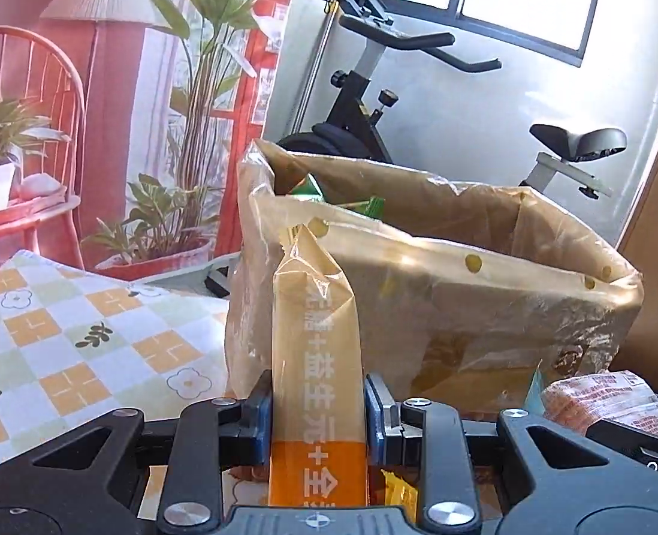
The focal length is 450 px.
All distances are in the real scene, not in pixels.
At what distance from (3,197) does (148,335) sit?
1.514 feet

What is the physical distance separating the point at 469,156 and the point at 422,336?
1126 millimetres

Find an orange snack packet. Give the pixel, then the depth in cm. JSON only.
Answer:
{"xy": [314, 343], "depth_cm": 12.4}

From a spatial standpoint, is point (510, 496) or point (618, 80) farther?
point (618, 80)

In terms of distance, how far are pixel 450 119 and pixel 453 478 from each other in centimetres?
133.2

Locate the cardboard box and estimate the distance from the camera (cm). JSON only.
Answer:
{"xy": [446, 301], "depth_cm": 23.0}

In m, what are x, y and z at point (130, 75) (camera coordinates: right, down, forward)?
(-0.363, -0.355, 0.720)

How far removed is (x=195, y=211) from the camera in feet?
3.323

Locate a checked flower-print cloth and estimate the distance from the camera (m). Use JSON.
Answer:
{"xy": [45, 343], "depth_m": 0.377}

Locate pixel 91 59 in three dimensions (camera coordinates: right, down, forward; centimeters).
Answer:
(-40.6, -36.1, 64.1)

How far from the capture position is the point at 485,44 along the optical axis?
3.707ft

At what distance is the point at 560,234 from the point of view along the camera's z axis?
0.364 meters

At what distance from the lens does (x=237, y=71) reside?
0.911 metres

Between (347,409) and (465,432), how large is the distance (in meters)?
0.035

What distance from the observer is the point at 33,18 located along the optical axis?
51.2 cm

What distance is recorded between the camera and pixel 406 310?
9.11 inches

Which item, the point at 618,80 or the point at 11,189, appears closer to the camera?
the point at 11,189

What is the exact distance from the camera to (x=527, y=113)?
1125mm

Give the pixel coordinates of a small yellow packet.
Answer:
(398, 493)

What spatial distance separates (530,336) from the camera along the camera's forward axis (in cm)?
25.1

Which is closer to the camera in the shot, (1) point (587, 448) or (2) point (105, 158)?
(1) point (587, 448)
